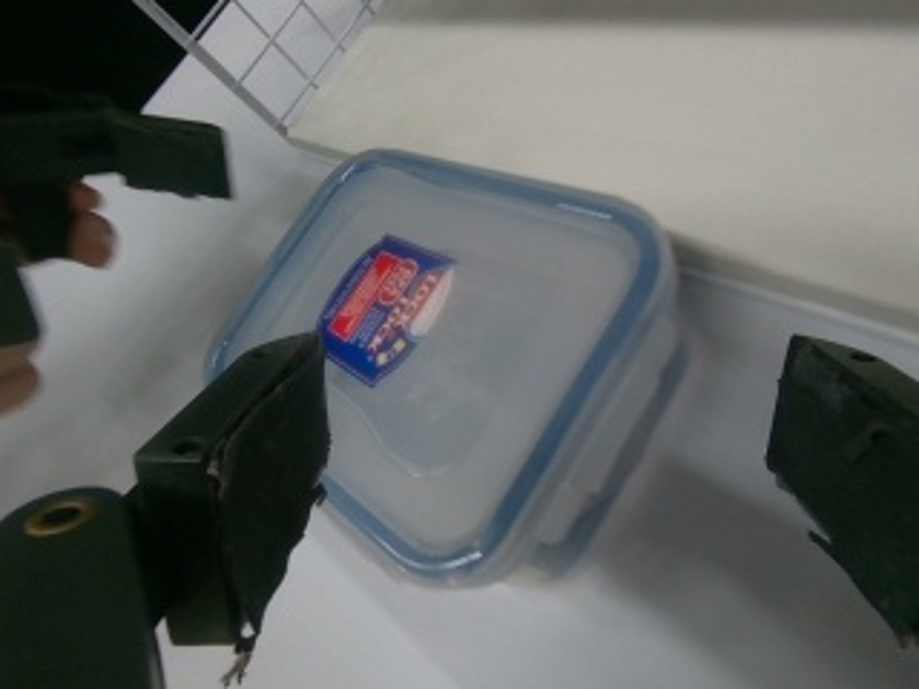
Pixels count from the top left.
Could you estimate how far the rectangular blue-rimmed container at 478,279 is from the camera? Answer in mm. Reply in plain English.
The estimated depth of the rectangular blue-rimmed container at 478,279 from the camera is 146 mm.
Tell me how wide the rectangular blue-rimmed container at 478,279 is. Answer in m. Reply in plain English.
Edge to edge, the rectangular blue-rimmed container at 478,279 spans 0.121 m.
